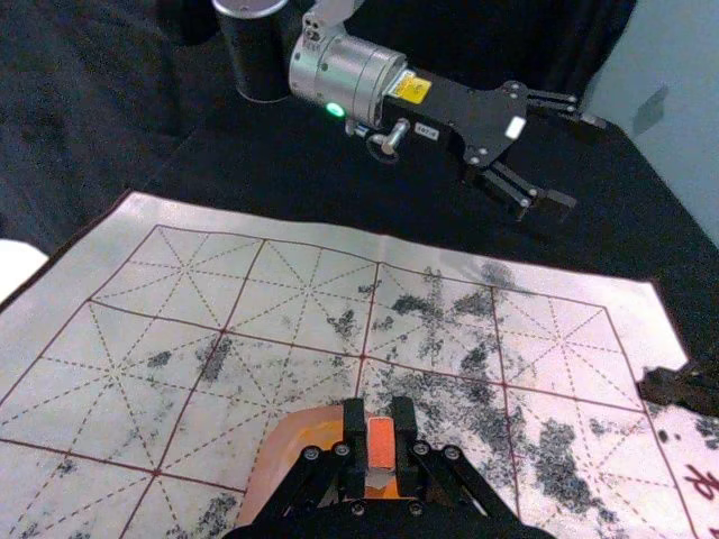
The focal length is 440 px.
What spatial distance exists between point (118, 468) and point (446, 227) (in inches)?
12.89

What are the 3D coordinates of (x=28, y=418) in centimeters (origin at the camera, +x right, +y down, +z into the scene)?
(-18.5, 8.4, 24.7)

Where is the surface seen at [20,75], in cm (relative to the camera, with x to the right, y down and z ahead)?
(-59.1, -34.2, 77.2)

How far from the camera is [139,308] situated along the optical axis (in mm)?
314

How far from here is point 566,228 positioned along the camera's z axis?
458 mm

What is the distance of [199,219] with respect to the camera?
1.300 ft

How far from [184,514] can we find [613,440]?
0.259 meters

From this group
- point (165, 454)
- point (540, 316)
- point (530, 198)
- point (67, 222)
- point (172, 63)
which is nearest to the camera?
point (165, 454)

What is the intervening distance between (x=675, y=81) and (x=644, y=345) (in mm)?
440

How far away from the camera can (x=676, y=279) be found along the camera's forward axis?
0.415 meters

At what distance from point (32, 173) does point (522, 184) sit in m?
1.006

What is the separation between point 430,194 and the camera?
18.60 inches

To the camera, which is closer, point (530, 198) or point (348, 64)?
point (530, 198)

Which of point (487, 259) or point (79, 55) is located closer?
point (487, 259)

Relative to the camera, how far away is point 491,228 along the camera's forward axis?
44.0cm

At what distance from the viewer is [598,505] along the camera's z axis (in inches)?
9.78

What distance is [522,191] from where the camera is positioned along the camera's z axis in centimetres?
28.1

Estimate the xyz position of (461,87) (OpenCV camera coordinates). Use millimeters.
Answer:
(75, -131, 315)

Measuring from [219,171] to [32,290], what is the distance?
0.209 m

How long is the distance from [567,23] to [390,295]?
658mm

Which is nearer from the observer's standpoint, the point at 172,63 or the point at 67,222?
the point at 172,63

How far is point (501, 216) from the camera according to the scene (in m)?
0.460

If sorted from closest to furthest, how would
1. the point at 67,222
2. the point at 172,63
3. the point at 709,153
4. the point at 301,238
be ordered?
the point at 301,238, the point at 709,153, the point at 172,63, the point at 67,222
